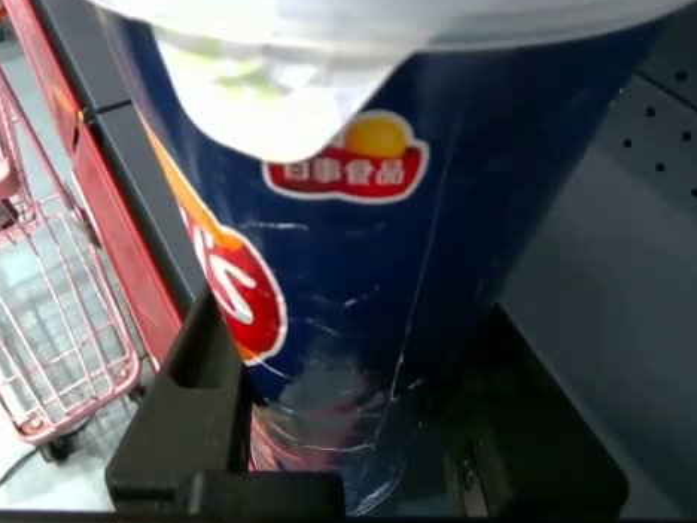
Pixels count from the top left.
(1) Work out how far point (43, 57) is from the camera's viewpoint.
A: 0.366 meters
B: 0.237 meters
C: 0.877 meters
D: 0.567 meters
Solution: A
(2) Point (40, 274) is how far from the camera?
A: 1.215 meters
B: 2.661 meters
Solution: A
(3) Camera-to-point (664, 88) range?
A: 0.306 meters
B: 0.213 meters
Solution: A
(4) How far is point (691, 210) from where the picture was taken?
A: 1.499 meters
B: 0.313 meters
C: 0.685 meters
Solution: B
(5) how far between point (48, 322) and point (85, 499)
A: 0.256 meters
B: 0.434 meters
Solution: B
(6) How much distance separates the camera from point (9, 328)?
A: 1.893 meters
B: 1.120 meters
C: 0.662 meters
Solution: B
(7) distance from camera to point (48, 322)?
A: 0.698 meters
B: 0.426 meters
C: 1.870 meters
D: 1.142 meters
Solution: D
